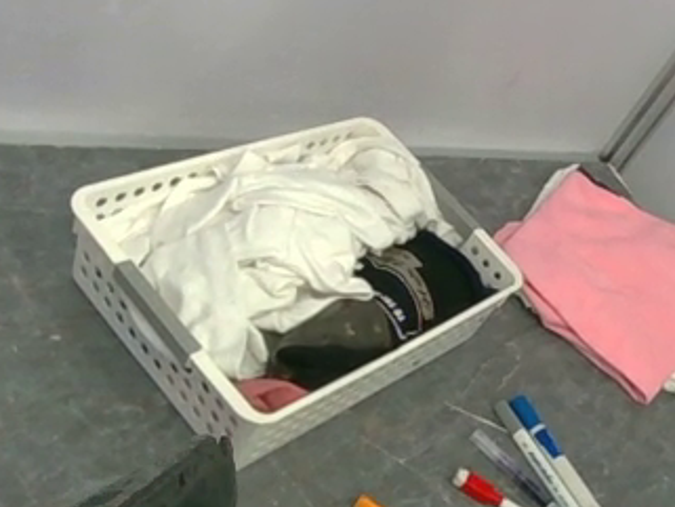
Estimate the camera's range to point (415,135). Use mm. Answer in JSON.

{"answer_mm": 971}

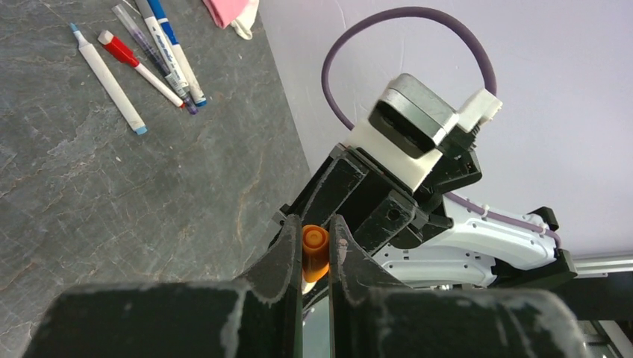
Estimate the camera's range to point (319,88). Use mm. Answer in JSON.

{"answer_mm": 738}

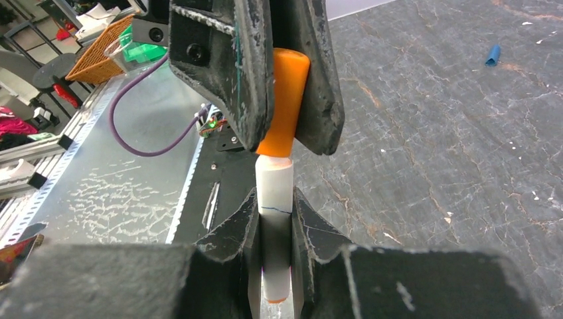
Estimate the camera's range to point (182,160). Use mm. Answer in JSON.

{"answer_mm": 480}

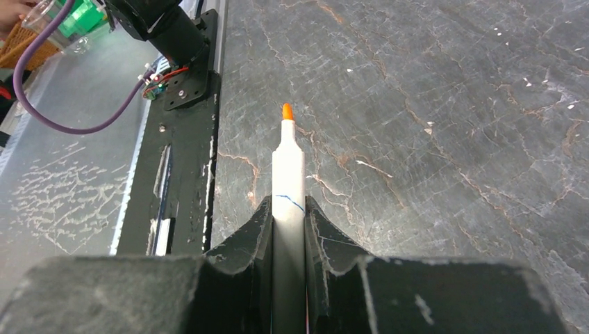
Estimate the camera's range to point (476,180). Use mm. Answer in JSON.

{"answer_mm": 210}

